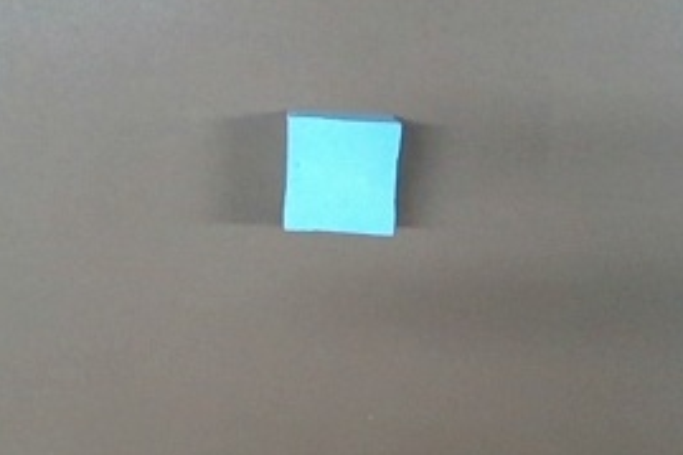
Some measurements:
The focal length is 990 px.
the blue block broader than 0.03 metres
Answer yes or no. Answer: yes
